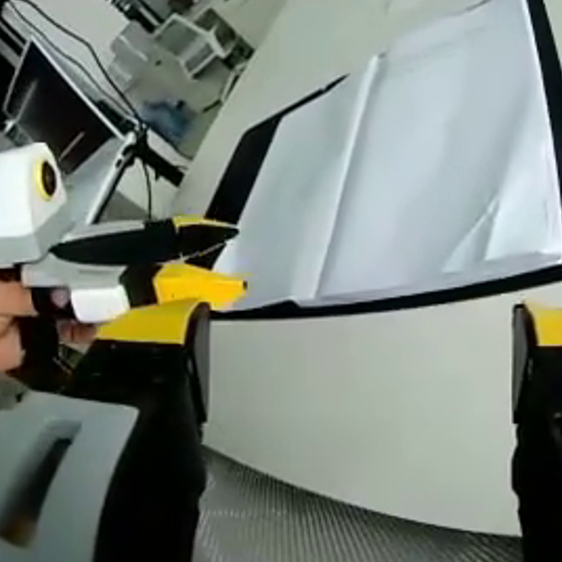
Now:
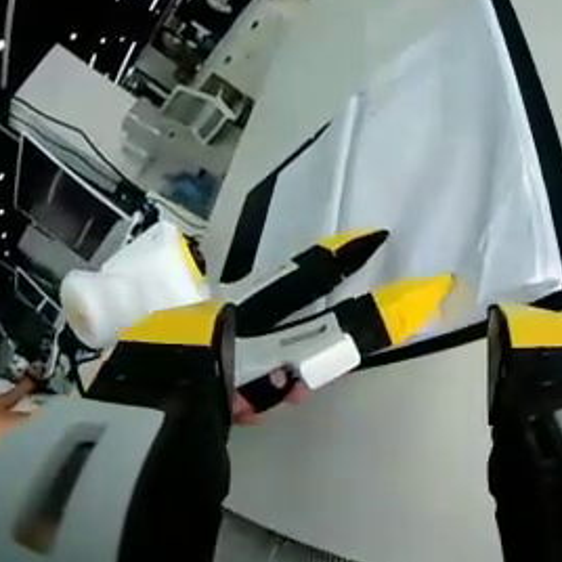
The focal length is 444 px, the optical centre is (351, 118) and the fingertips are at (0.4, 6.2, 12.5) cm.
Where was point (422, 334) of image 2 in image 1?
[426, 287]
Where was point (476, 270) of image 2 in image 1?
[484, 236]
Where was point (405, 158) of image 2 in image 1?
[422, 125]
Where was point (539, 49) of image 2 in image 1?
out of view
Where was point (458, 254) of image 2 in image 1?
[466, 219]
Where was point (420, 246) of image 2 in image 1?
[430, 207]
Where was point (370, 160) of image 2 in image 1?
[385, 120]
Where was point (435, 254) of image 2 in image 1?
[444, 216]
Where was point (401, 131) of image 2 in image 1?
[420, 99]
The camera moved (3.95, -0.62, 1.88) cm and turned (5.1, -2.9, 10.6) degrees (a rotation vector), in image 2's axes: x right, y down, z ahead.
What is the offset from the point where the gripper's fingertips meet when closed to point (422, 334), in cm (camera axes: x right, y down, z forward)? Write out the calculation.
Match in image 1: (426, 287)
Lens distortion: noticeable, but triangulation still works here
With the camera's turn undone = (426, 287) rotated by (-5.1, 2.9, -10.6) degrees = (488, 316)
Disparity in x = 488 - 422 = 66 px
Pixels from centre = 488 - 351 = 137 px
Depth = (focal length * move right - pixels from centre * move ahead) / disparity = (444 * 3.95 - 137 * 1.88) / 66 = (1753.8 - 257.56) / 66 = 1496.24 / 66 = 22.7 cm
Right of the camera: about 4.0 cm
Down from the camera: about 12.2 cm
From the fingertips = (right, down, depth) - fingertips = (4.0, 12.2, 22.7) - (0.4, 6.2, 12.5) = (3.6, 6.0, 10.2) cm
Between the fingers? no
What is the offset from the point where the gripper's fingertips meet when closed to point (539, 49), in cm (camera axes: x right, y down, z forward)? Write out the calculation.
Match in image 1: out of view, so can't triangulate
Depth: about 29.4 cm
Right of the camera: about 13.5 cm
Down from the camera: about -5.0 cm
From the fingertips = (right, down, depth) - fingertips = (13.5, -5.0, 29.4) - (0.4, 6.2, 12.5) = (13.1, -11.2, 16.9) cm
Between the fingers? no
